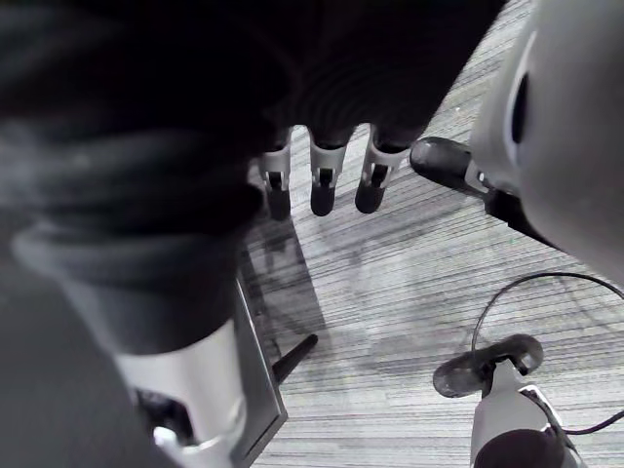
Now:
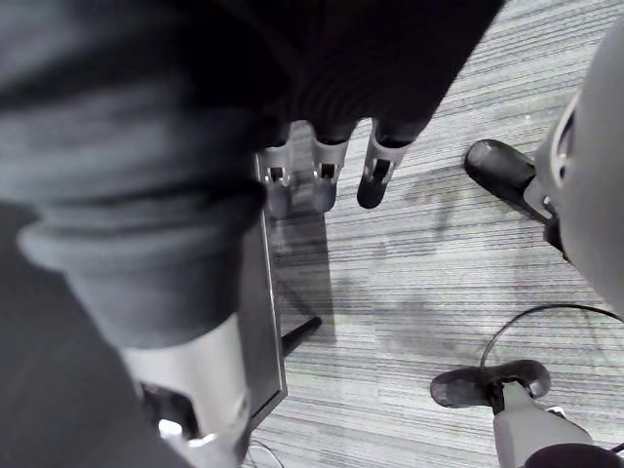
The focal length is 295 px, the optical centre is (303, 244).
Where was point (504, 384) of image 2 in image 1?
[497, 364]
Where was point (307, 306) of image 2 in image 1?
[301, 325]
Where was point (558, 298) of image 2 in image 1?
[530, 270]
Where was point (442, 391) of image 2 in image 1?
[444, 383]
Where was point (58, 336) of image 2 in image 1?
[38, 411]
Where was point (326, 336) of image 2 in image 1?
[325, 351]
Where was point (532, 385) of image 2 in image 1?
[524, 359]
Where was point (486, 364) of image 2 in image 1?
[477, 347]
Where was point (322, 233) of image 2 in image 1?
[299, 254]
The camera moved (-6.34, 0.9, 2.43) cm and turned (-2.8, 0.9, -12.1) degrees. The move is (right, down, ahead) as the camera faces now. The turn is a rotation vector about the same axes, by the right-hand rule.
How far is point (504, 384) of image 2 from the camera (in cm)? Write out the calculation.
In image 1: (497, 364)
Lens distortion: small
Corrected for the turn = (497, 364) rotated by (2.8, -0.9, 12.1) degrees = (459, 383)
Shift in x = 459 - 504 = -45 px
Pixels from centre = 459 - 303 = 156 px
Depth = (focal length * move right - pixels from centre * move ahead) / shift = (295 * (-6.34) - 156 * 2.43) / (-45) = (-1870.3 - 379.08) / (-45) = -2249.38 / (-45) = 50.0 cm
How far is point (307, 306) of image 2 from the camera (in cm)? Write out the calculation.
In image 1: (301, 325)
Lens distortion: small
Corrected for the turn = (301, 325) rotated by (2.8, -0.9, 12.1) degrees = (281, 307)
Shift in x = 281 - 307 = -26 px
Pixels from centre = 281 - 303 = -22 px
Depth = (focal length * move right - pixels from centre * move ahead) / shift = (295 * (-6.34) - (-22) * 2.43) / (-26) = (-1870.3 - (-53.46)) / (-26) = -1816.84 / (-26) = 69.9 cm
